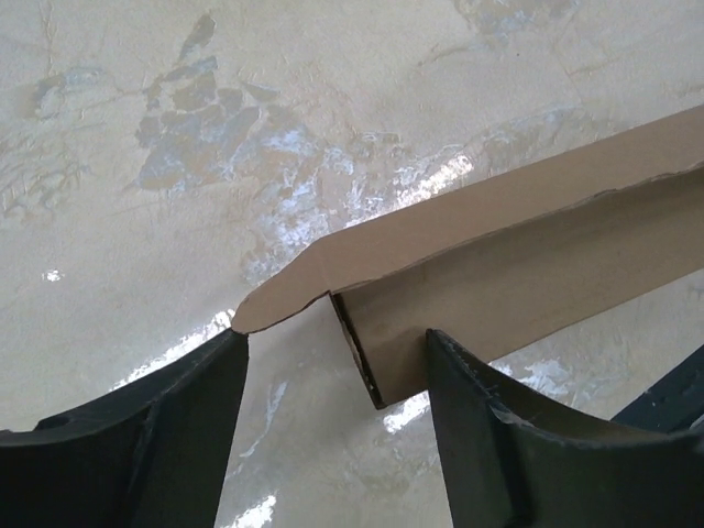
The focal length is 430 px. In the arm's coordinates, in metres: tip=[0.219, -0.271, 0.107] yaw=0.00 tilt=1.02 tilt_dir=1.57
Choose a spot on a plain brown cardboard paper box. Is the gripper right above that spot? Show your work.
Plain brown cardboard paper box: at (507, 259)
Going straight down, the gripper lands at: (341, 340)
Offset right in the image ≈ 0.060 m
Offset up in the image ≈ 0.027 m
Image right, in the arm's axes = (cos(yaw), sin(yaw)) = (cos(0.00), sin(0.00)) = (1.000, 0.000)
Image up, in the arm's axes = (-sin(yaw), cos(yaw)) = (0.000, 1.000)
Move = offset right * image right + offset up * image up = 0.060 * (1.000, 0.000) + 0.027 * (0.000, 1.000) = (0.060, 0.027) m
New position = tip + move = (0.219, -0.271) + (0.060, 0.027) = (0.279, -0.244) m
Length of the move = sqrt(0.060^2 + 0.027^2) = 0.066 m
Lined up (within 0.02 m)? 0.066 >= 0.02, so no
